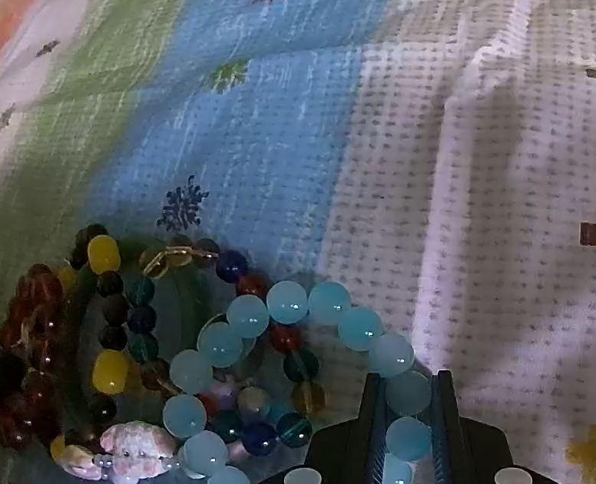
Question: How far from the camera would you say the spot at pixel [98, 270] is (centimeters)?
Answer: about 15.8 centimeters

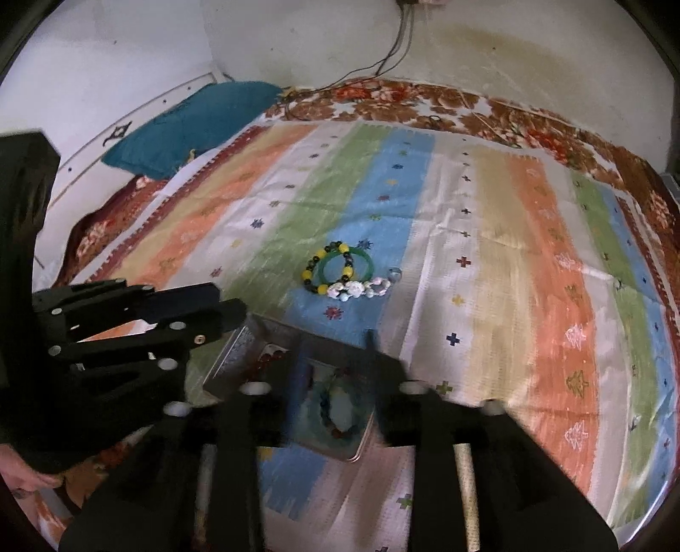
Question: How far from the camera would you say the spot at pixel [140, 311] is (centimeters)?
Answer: about 11.2 centimeters

